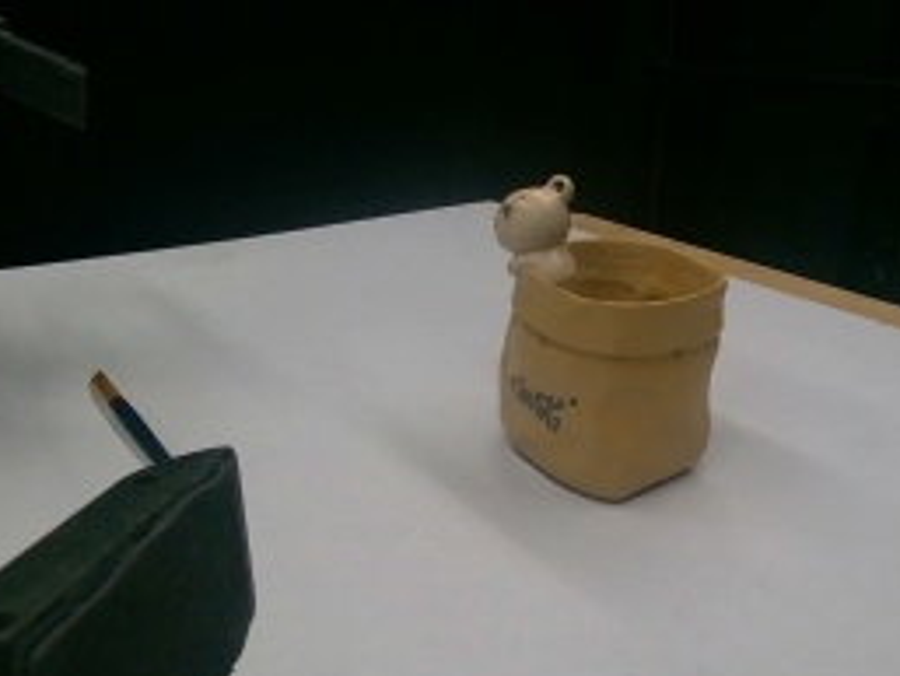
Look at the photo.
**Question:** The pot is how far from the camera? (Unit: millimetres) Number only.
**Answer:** 252

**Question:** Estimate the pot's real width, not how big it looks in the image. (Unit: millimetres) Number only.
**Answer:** 77

